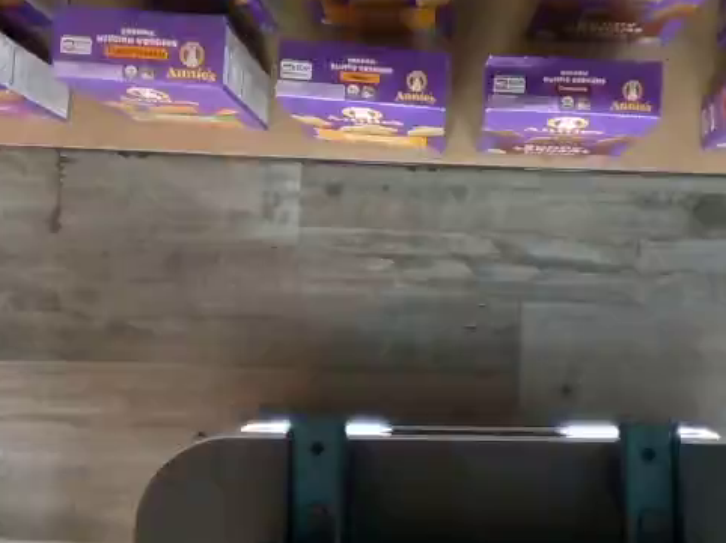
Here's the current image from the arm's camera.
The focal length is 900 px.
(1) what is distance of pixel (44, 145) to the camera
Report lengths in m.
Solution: 0.999 m
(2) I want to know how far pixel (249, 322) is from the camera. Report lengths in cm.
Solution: 103.6 cm
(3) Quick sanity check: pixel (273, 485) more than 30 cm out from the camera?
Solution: Yes
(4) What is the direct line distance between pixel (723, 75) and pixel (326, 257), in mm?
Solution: 462 mm
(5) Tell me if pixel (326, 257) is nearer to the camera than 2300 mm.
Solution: Yes
